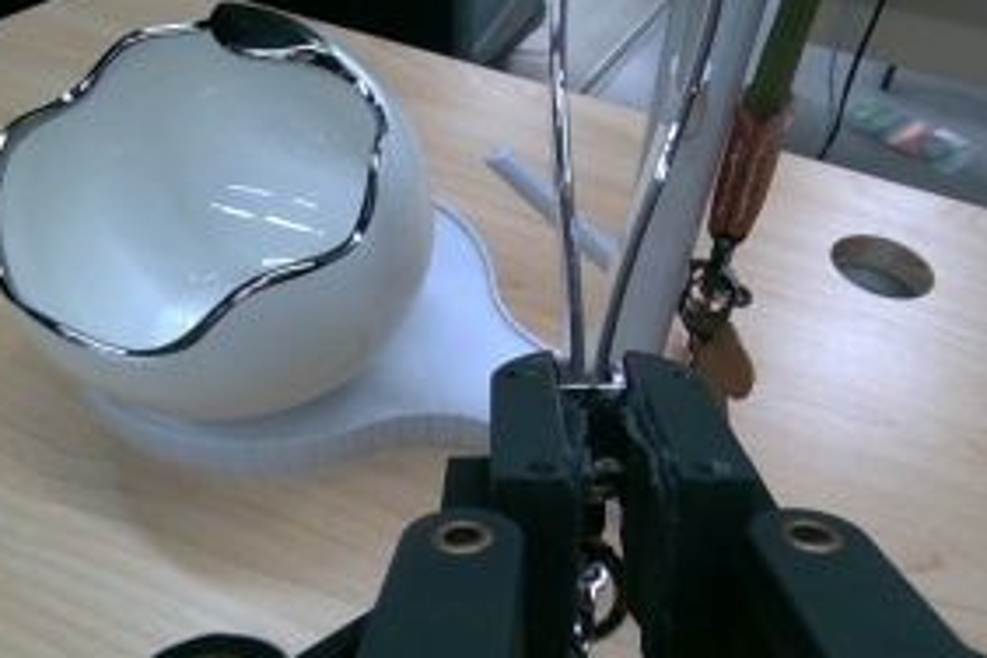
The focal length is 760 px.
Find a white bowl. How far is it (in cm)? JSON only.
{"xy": [204, 194], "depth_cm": 27.8}
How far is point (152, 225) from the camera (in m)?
0.279
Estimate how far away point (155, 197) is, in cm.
27.7
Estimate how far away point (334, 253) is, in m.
0.205
